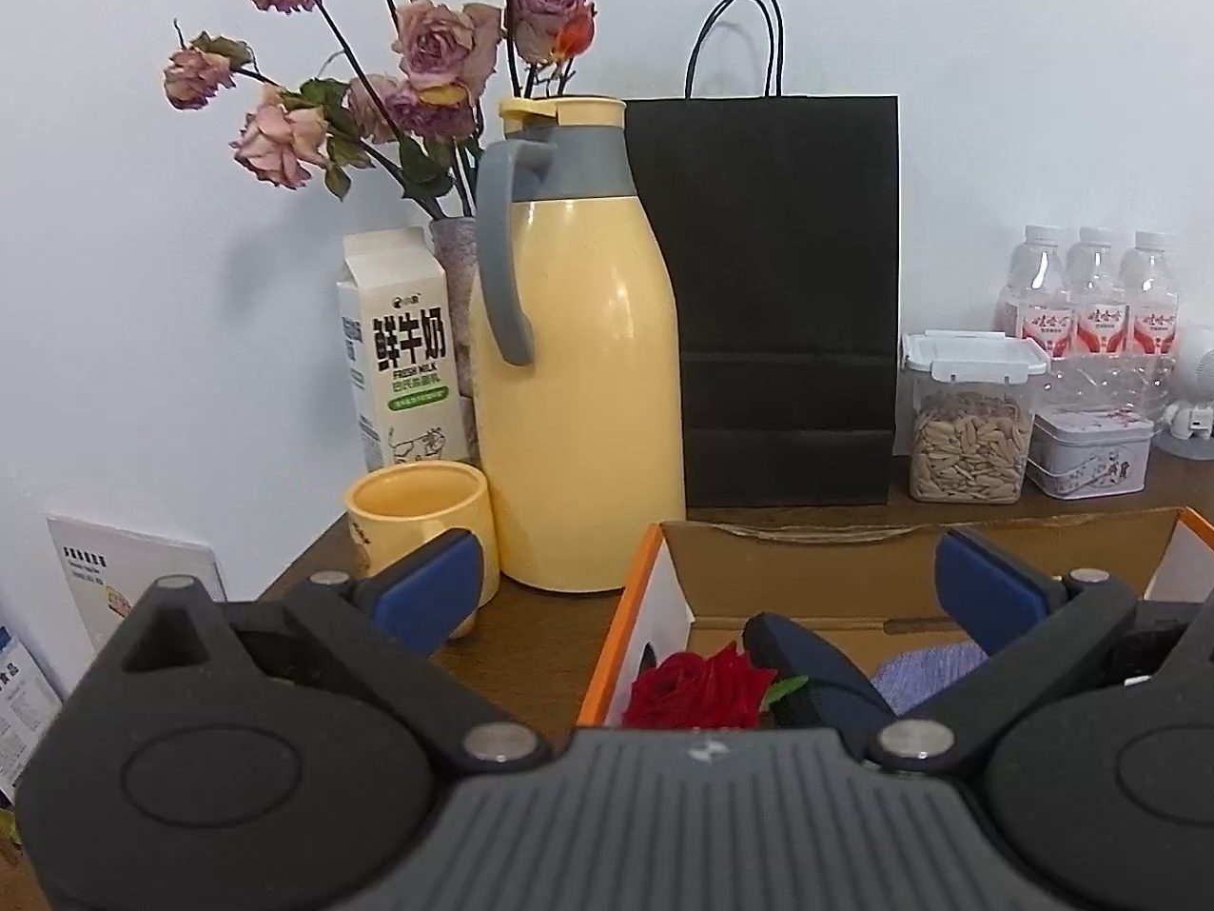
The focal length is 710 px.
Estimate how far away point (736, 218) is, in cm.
54.2
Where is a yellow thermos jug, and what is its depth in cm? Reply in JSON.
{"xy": [575, 326], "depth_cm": 40.8}
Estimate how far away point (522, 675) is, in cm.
35.9
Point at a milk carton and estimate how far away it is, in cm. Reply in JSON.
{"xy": [401, 347], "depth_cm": 49.6}
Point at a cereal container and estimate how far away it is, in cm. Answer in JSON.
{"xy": [977, 390], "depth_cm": 53.6}
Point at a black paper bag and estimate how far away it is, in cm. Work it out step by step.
Pixel: (771, 202)
Opposite edges: (761, 97), (766, 504)
Span in the image = √((766 - 761)² + (504 - 97)²) = 407 px
Real span ≈ 32.6 cm
Distance = focal length · real span / span in the image = 710 · 32.6 / 407 = 56.9 cm
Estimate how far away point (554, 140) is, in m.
0.41
